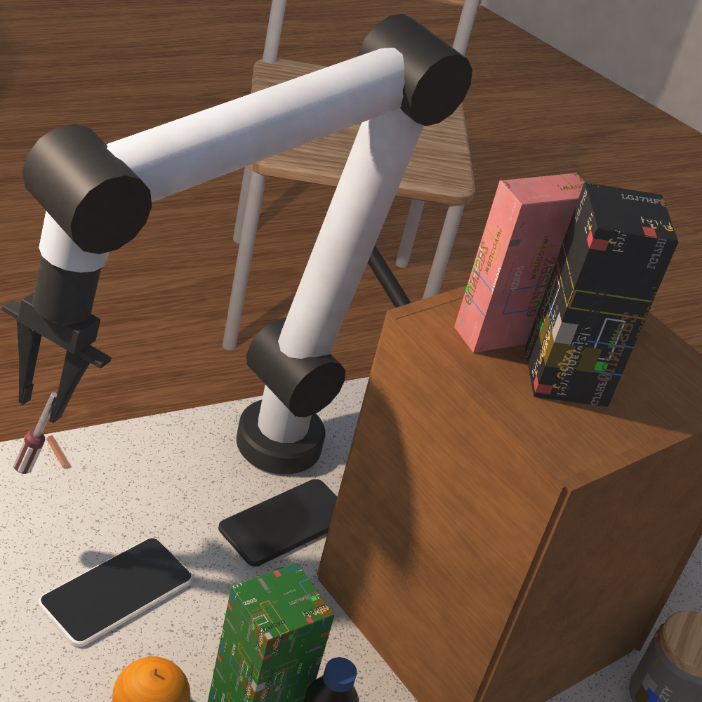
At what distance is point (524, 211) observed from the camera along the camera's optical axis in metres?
1.150

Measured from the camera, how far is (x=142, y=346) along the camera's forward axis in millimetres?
2699

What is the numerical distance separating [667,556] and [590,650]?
0.135 metres

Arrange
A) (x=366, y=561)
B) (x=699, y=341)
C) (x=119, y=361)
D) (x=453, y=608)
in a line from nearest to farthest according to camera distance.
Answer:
(x=453, y=608) → (x=366, y=561) → (x=119, y=361) → (x=699, y=341)

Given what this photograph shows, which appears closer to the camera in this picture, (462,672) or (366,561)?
(462,672)

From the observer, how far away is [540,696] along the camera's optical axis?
142.2 cm

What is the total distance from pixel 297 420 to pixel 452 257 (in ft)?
5.291

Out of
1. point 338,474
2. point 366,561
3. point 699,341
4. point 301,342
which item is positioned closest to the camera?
point 366,561

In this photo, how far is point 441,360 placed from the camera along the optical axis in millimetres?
1233

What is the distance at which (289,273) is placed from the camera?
2982 mm

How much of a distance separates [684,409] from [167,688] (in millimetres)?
560

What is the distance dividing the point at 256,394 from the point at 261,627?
1466 mm

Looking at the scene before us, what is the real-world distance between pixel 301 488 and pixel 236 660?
0.370 metres

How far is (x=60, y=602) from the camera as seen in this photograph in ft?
4.622

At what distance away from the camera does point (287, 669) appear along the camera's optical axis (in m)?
1.246

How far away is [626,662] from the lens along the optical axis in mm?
1505

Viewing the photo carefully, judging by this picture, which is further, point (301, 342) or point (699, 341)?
point (699, 341)

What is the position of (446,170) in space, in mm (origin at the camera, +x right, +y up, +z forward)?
(184, 345, 2552)

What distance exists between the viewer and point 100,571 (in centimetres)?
145.0

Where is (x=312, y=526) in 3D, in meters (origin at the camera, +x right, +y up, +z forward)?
(-0.046, -0.205, 1.561)

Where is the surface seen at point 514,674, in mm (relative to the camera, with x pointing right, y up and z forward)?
(164, -323, 1329)

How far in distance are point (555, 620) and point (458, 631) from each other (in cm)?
9.6

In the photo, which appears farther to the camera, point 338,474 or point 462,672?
point 338,474
